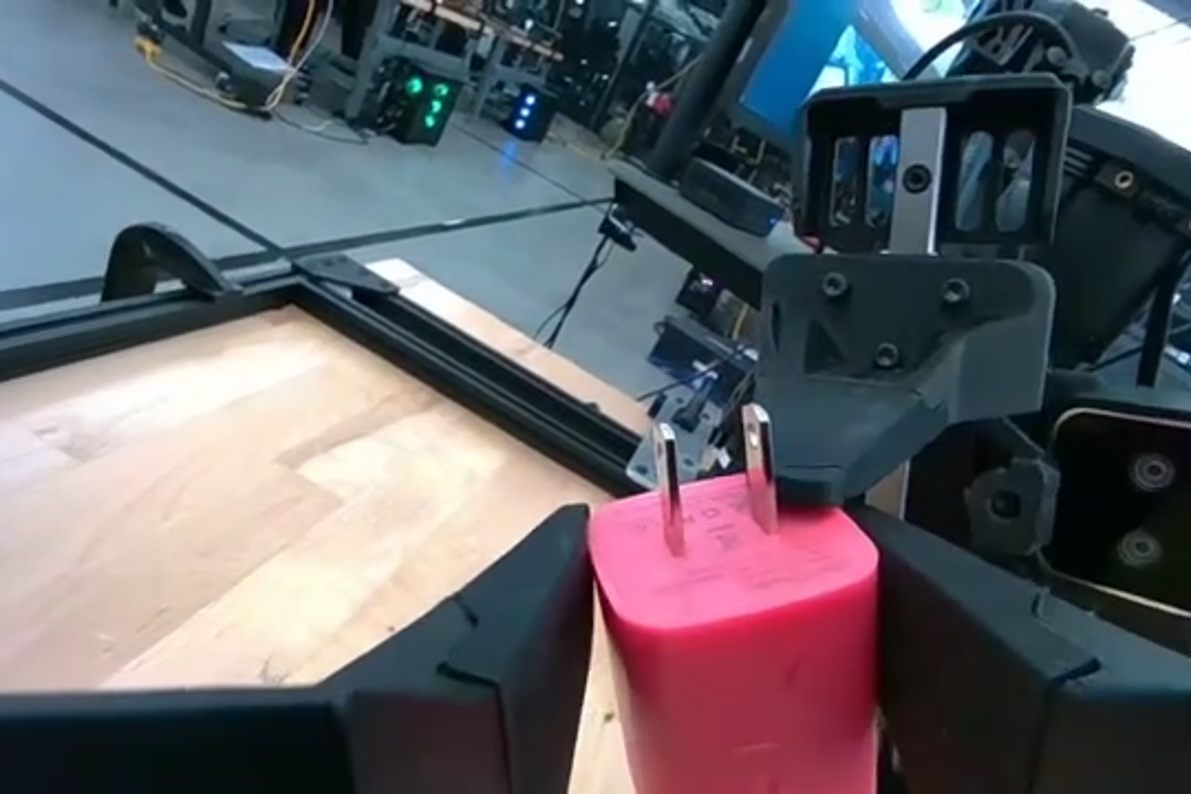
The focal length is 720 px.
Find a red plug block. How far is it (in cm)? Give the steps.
Pixel: (739, 583)
Edges: (603, 599), (876, 599)
Size in pixels = 876 - 603 = 273 px
Real size ≈ 3.3 cm
Depth = focal length × real size / size in pixels = 720 × 3.3 / 273 = 8.7 cm
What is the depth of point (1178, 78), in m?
3.851
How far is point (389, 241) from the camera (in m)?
2.976
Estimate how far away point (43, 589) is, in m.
0.264
